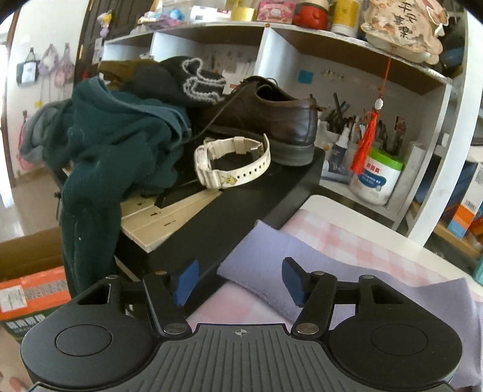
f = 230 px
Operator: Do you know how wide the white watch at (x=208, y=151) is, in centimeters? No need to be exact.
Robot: 8
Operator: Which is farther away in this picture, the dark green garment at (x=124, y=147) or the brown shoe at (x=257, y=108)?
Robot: brown shoe
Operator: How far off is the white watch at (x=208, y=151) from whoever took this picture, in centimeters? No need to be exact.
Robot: 26
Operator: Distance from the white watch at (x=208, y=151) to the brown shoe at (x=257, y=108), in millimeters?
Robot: 94
